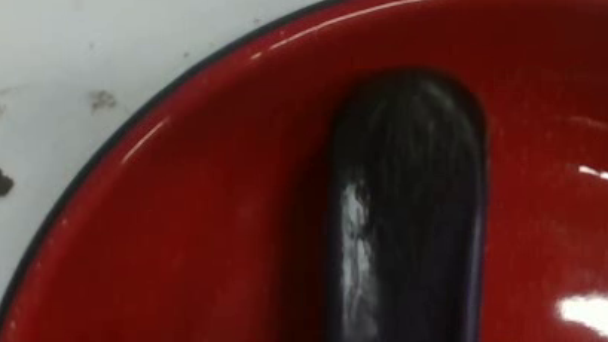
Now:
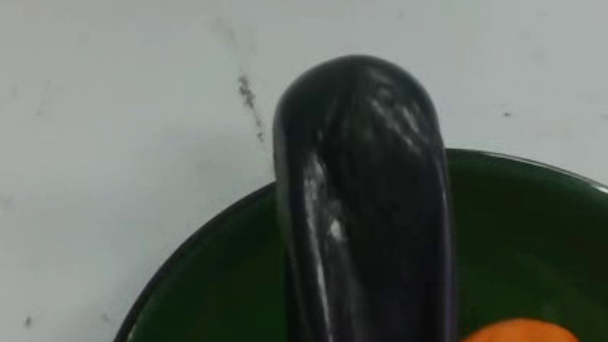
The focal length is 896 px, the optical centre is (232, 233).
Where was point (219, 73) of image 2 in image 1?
out of view
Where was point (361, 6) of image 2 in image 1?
out of view
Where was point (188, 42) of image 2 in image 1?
out of view
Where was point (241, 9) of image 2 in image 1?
out of view
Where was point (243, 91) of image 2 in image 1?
out of view
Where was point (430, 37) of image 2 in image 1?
out of view
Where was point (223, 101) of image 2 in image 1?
out of view
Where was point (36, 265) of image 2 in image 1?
out of view
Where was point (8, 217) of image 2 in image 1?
out of view
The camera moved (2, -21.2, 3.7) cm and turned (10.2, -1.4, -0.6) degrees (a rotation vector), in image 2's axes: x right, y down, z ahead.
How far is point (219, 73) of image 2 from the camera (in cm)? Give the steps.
Same point in image 1: out of view, so can't triangulate
Depth ≈ 39.1 cm
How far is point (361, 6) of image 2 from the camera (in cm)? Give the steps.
Same point in image 1: out of view, so can't triangulate
Depth ≈ 40.3 cm
